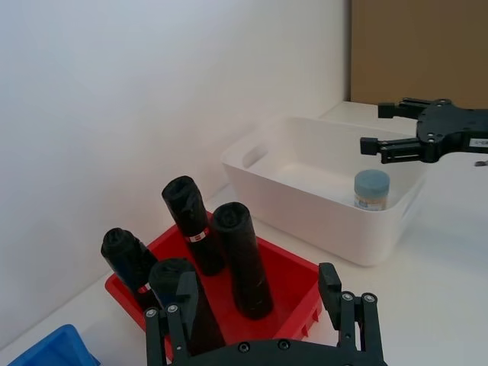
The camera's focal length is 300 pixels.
(1) Edge to edge, how wide is the black roll at (231,221)? No need to be exact.
Solution: about 37 millimeters
